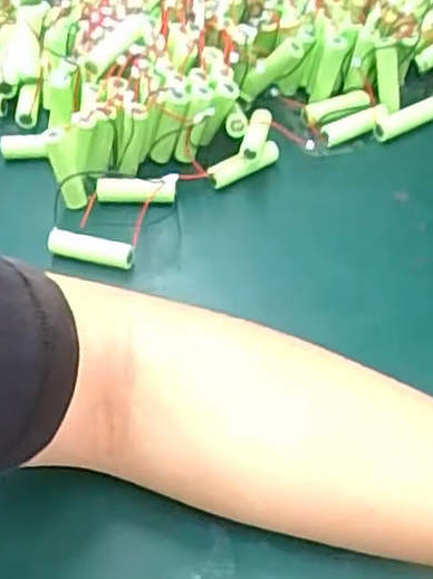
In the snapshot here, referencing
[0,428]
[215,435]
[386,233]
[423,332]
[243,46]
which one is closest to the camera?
[0,428]

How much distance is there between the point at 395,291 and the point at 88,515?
0.217m

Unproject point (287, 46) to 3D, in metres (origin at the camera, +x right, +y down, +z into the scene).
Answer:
(0.049, -0.161, 0.525)

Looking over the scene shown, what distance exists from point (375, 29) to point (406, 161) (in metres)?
0.099

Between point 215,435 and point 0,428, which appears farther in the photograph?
point 215,435

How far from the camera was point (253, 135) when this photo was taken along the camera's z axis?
19.83 inches

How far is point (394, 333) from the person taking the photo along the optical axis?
1.359 ft

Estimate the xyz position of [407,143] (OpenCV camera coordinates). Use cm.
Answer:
(13.5, -10.1, 53.3)

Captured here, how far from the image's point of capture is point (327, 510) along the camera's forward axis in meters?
0.299

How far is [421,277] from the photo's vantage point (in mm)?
440

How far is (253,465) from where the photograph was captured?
30.5 cm

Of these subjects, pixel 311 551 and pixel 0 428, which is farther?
pixel 311 551

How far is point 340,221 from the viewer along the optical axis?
476mm

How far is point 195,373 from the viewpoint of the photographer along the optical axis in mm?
317

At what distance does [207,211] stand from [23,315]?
9.08 inches

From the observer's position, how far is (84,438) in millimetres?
316

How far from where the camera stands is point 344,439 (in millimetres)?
305

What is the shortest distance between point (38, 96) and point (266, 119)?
157 mm

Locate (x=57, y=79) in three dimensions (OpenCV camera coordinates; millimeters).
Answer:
(-100, -130, 501)

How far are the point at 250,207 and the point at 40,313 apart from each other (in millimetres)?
238

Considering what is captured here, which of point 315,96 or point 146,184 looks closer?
point 146,184

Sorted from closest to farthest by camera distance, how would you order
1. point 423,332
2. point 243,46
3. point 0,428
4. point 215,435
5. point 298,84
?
point 0,428, point 215,435, point 423,332, point 243,46, point 298,84

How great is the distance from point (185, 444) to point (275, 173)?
0.257 meters
